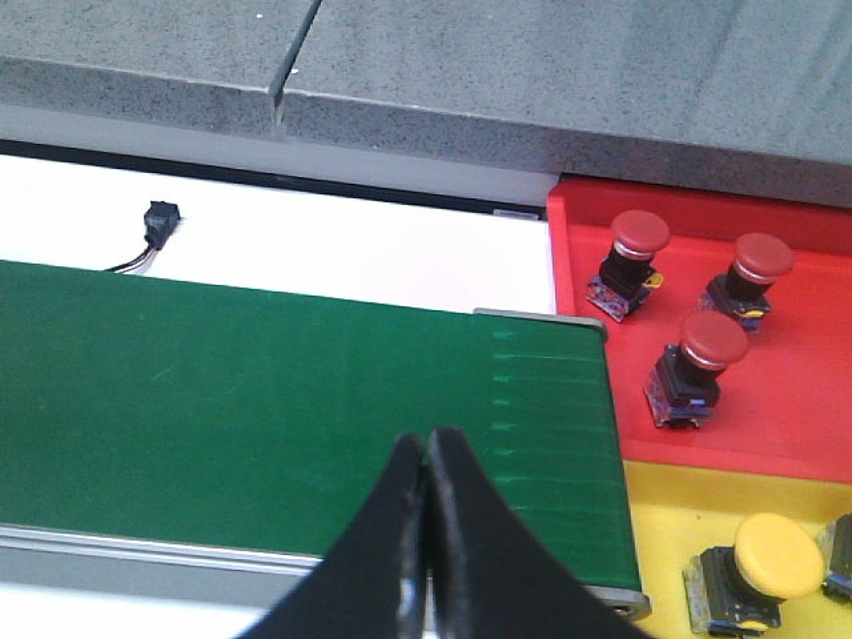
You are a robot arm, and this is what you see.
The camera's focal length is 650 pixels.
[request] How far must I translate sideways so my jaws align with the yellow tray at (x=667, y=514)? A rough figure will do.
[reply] Close to 5 in to the right.
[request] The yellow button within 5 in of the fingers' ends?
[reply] no
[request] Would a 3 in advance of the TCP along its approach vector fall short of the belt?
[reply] yes
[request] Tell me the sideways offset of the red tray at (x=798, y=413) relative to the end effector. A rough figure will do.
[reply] Best guess: 10 in to the right.
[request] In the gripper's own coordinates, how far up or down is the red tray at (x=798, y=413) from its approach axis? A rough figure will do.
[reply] Move 6 in down.
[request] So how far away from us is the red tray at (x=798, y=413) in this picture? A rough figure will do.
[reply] Roughly 17 in from the viewpoint.
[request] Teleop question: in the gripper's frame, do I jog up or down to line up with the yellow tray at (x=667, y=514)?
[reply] Shift down.
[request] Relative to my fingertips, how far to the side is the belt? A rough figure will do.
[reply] Maybe 3 in to the left.
